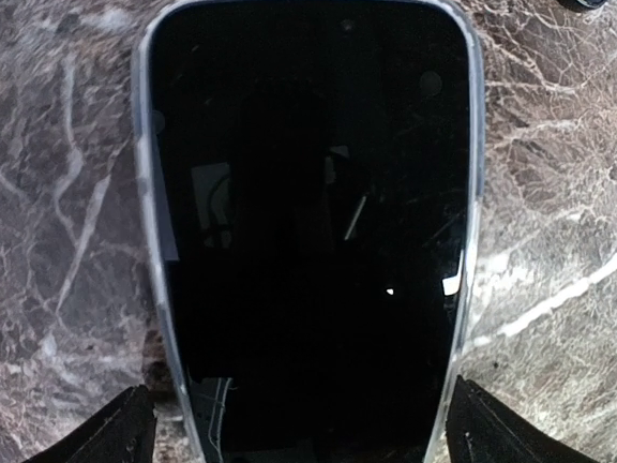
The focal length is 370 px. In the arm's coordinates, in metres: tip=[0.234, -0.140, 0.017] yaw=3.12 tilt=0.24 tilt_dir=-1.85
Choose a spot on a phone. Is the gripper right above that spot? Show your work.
Phone: at (310, 117)
Spot straight below the gripper: (302, 409)
Error right in the picture: about 0.002 m
Error up in the picture: about 0.076 m
Picture right, in the arm's axes = (cos(yaw), sin(yaw)) = (cos(3.12), sin(3.12)) = (-1.000, 0.022)
Picture up, in the arm's axes = (-sin(yaw), cos(yaw)) = (-0.022, -1.000)
Move = error right * picture right + error up * picture up = 0.002 * (-1.000, 0.022) + 0.076 * (-0.022, -1.000) = (-0.004, -0.076) m
New position = tip + move = (0.234, -0.140) + (-0.004, -0.076) = (0.230, -0.216) m
Distance to move = sqrt((-0.004)^2 + (-0.076)^2) = 0.076 m
Lined up (within 0.02 m)? 0.076 >= 0.02, so no
